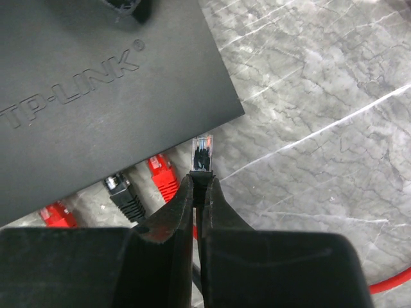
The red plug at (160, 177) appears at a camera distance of 15.0 cm.
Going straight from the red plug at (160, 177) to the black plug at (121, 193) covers 2.6 cm.
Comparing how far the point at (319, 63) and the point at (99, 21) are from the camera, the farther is the point at (319, 63).
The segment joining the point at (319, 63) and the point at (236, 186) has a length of 9.4 cm.
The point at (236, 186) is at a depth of 17.0 cm.
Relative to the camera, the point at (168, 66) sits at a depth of 12.4 cm.
